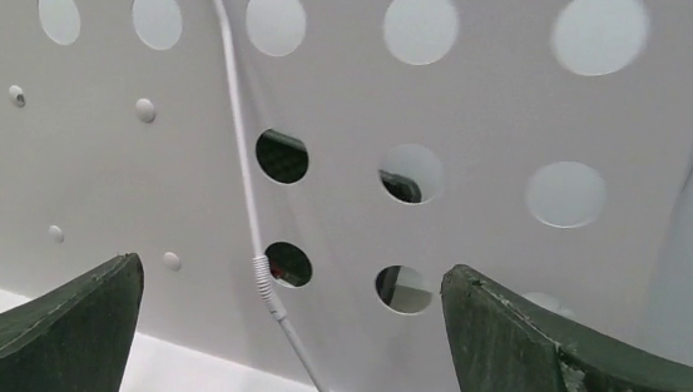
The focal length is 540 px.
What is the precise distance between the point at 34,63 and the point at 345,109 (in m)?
0.13

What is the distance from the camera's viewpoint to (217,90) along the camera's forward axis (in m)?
0.18

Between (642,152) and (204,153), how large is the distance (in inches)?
5.20

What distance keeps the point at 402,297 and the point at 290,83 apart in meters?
0.08

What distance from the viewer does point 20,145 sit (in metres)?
0.22

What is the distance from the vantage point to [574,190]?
0.489 feet

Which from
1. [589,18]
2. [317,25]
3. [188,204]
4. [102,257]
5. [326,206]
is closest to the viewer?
[589,18]

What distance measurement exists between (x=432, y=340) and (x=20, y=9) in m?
0.19

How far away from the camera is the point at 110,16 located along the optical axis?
0.587 feet

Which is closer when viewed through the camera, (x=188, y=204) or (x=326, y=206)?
(x=326, y=206)

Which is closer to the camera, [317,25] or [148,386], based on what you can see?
[317,25]

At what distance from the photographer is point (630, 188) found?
14.3 cm

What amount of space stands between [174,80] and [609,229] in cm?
14.0

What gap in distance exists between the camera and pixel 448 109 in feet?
0.50

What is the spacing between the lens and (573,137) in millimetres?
143

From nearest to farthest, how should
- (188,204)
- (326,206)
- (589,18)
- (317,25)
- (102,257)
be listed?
1. (589,18)
2. (317,25)
3. (326,206)
4. (188,204)
5. (102,257)

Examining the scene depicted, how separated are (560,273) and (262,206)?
96 millimetres

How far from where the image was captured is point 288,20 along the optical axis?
157mm

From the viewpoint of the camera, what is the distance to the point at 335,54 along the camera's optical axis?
15.6 cm

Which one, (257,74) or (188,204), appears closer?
(257,74)

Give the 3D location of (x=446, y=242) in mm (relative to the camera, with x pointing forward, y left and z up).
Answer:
(168, -30, -14)

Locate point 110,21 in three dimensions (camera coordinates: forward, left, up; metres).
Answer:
(0.180, 0.081, 0.060)

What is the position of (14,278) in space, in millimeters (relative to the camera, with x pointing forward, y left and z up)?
(264, 172, -43)
